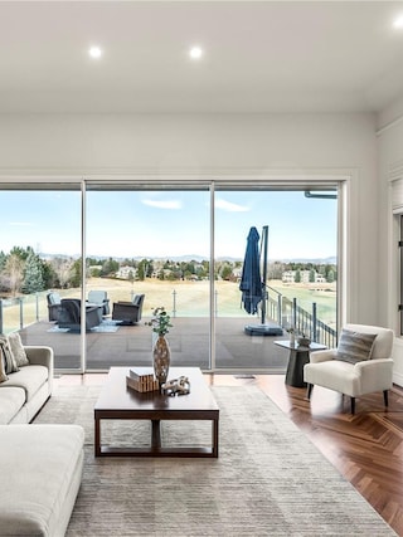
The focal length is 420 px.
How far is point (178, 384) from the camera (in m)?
3.434
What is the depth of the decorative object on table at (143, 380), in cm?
347.0
